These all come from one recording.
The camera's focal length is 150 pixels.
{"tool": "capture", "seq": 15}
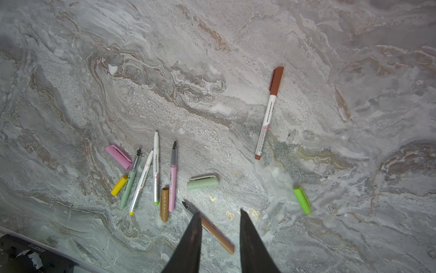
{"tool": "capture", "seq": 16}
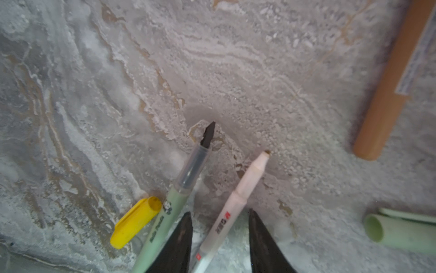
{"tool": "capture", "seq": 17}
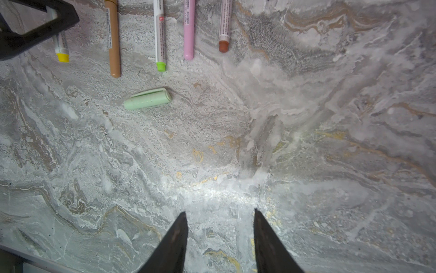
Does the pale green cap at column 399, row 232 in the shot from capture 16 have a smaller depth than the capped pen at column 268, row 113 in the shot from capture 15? Yes
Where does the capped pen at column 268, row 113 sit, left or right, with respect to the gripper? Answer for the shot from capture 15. Right
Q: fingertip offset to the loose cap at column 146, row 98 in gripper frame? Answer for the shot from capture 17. 3.2 in left / 1.6 in up / 4.5 in forward
